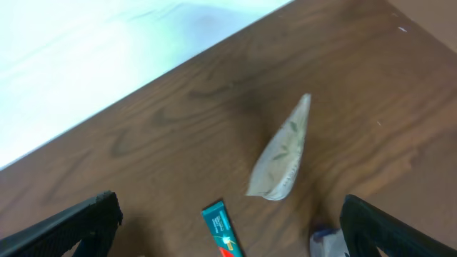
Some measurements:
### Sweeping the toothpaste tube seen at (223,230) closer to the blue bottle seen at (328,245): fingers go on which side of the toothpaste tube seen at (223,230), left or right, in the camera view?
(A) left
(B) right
(A)

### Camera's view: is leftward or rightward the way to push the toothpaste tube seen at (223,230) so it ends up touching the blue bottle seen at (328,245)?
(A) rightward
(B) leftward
(A)

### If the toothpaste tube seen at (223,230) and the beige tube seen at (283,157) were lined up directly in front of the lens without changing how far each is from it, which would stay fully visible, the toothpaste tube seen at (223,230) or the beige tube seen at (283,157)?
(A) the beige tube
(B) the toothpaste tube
(A)

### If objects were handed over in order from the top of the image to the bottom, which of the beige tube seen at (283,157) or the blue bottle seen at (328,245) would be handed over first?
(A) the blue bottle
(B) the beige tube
(B)

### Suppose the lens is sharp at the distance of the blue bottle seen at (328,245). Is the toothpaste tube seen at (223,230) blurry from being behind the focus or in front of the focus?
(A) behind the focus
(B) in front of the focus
(A)

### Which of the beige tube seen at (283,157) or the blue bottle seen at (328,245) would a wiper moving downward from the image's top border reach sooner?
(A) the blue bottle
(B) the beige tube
(B)

